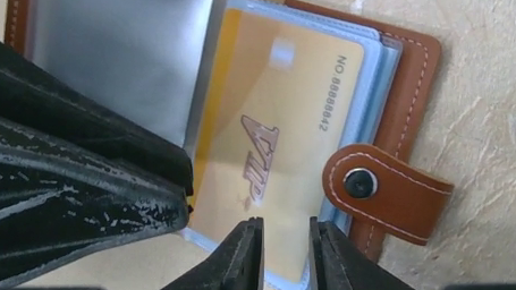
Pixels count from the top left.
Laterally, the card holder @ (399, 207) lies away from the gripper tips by 0.032 m right.
